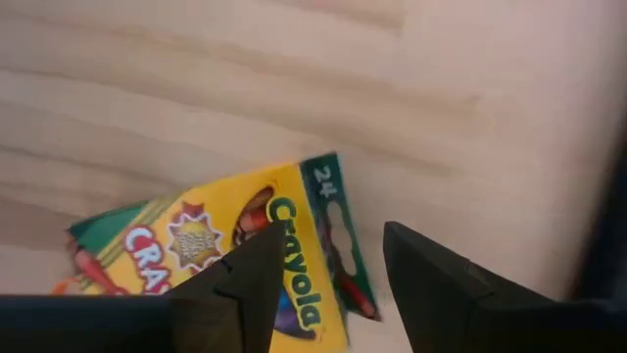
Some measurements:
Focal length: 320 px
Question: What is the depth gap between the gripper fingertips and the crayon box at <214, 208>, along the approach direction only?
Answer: About 0.5 centimeters.

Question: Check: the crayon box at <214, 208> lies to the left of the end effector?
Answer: Yes.

